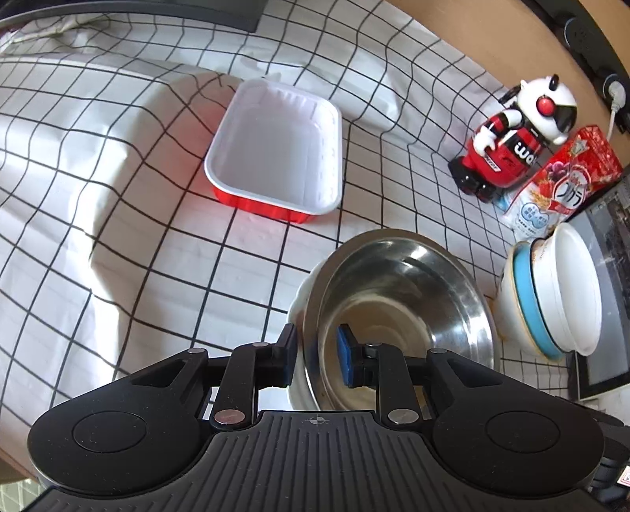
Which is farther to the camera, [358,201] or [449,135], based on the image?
[449,135]

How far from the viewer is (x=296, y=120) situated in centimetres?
32.4

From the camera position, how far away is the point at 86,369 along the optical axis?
14.4cm

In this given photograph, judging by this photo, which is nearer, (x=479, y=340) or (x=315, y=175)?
(x=479, y=340)

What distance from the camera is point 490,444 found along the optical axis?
46 millimetres

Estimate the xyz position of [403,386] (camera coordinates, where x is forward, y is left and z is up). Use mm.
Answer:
(72, -24, -34)

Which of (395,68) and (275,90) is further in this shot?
(395,68)

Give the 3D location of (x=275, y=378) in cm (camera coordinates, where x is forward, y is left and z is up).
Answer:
(9.7, 1.4, -4.1)

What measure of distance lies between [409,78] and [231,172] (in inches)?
11.33

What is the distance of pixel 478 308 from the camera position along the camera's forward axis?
0.189m

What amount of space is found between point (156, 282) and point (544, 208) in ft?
1.698

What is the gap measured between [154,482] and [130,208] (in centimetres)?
20.7

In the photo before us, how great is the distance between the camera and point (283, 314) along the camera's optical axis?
220mm

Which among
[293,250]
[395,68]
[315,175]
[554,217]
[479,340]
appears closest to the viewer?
[479,340]

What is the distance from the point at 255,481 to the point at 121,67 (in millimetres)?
338

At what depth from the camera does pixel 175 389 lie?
66mm

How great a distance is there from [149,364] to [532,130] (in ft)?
1.590

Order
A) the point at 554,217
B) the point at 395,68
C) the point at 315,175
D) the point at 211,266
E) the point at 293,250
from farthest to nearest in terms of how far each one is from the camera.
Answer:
the point at 554,217 → the point at 395,68 → the point at 315,175 → the point at 293,250 → the point at 211,266

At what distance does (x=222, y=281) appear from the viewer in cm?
21.4

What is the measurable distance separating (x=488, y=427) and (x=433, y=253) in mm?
152

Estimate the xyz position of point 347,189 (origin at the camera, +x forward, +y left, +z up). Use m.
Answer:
(0.307, -0.034, 0.075)

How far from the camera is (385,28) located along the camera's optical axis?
1.000ft

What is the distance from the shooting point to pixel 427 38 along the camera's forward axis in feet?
0.978
